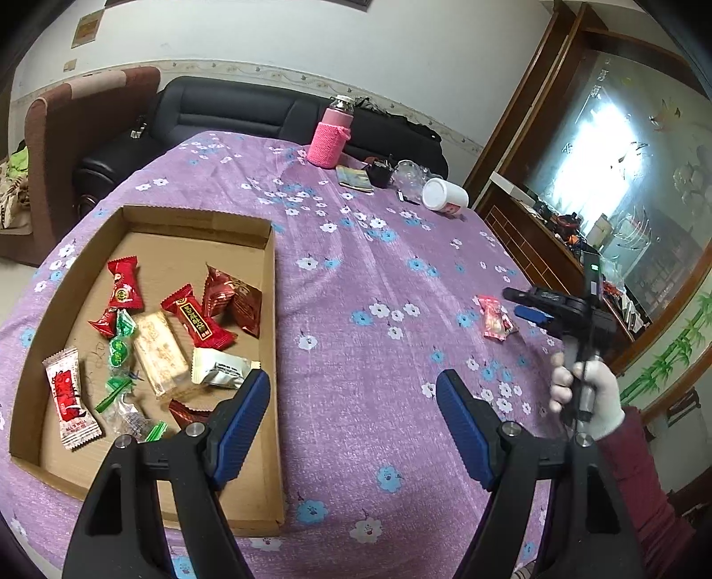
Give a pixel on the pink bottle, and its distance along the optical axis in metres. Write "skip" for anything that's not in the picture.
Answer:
[328, 138], 0.558m
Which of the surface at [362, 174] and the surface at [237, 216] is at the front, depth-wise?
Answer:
surface at [237, 216]
